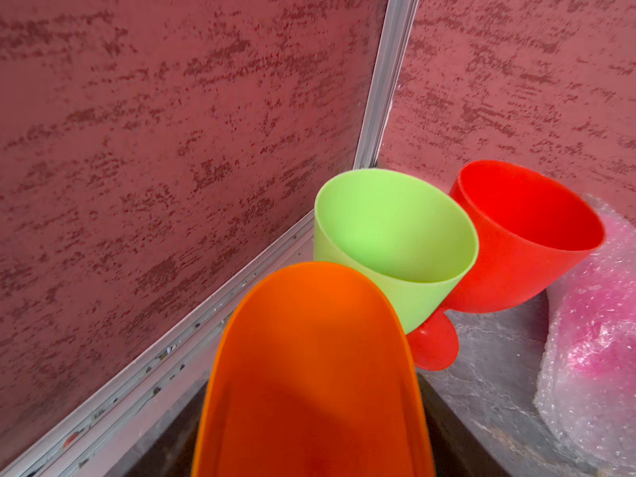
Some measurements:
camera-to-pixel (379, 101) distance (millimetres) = 459
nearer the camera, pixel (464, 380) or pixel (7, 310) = pixel (7, 310)
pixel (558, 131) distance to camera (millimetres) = 360
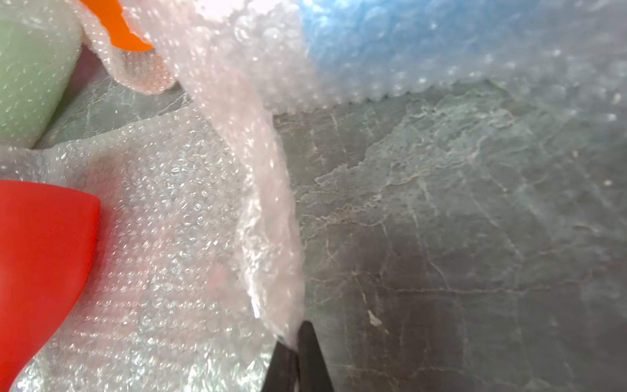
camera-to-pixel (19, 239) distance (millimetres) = 143
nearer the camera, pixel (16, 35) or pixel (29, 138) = pixel (16, 35)
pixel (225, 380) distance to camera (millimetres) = 139
